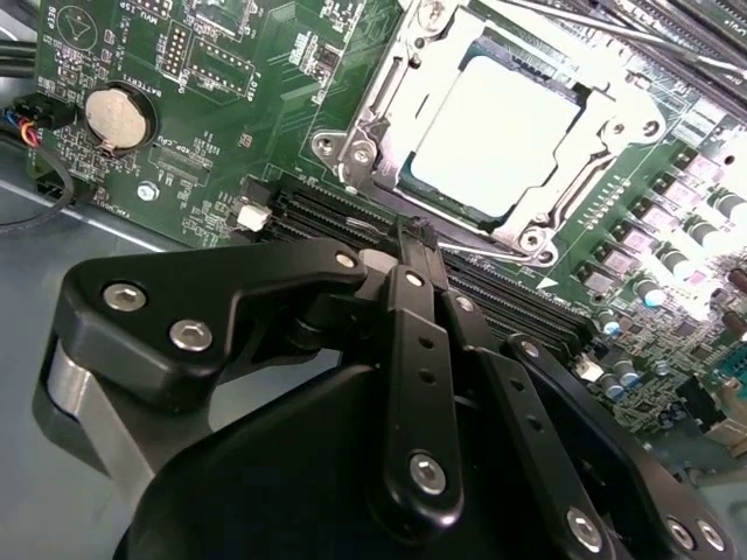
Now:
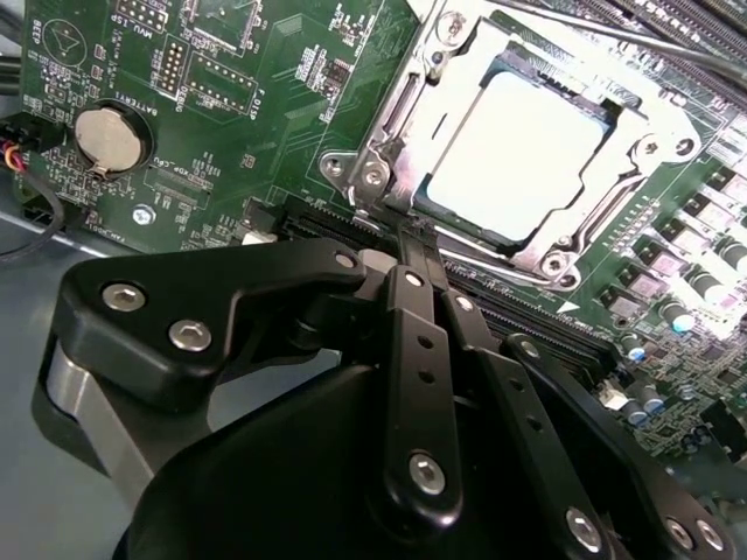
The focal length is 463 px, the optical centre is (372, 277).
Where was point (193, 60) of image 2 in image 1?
[195, 44]
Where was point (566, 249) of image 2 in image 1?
[543, 225]
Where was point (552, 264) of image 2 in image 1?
[530, 239]
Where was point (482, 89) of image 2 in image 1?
[461, 71]
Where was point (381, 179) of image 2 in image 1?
[368, 157]
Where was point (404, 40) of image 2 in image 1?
[389, 26]
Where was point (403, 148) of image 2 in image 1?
[388, 128]
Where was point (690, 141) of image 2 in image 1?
[656, 123]
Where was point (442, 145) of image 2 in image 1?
[425, 124]
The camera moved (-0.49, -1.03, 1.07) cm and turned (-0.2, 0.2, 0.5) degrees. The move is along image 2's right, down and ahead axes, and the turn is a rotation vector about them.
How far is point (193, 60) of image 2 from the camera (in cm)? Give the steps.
In image 1: (195, 44)
Lens distortion: small
Corrected for the turn = (195, 44) rotated by (0.2, -0.2, -0.5) degrees = (191, 43)
Parallax in y = 43 - 60 = -17 px
Pixels from centre = 43 - 277 = -234 px
Depth = (focal length * move down - pixels from centre * move ahead) / parallax = (463 * (-1.03) - (-234) * 1.07) / (-17) = (-476.89 - (-250.38)) / (-17) = -226.51 / (-17) = 13.3 cm
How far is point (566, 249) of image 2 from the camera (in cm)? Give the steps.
In image 1: (543, 225)
Lens distortion: small
Corrected for the turn = (543, 225) rotated by (0.2, -0.2, -0.5) degrees = (541, 222)
Parallax in y = 222 - 249 = -27 px
Pixels from centre = 222 - 277 = -55 px
Depth = (focal length * move down - pixels from centre * move ahead) / parallax = (463 * (-1.03) - (-55) * 1.07) / (-27) = (-476.89 - (-58.85)) / (-27) = -418.04 / (-27) = 15.5 cm
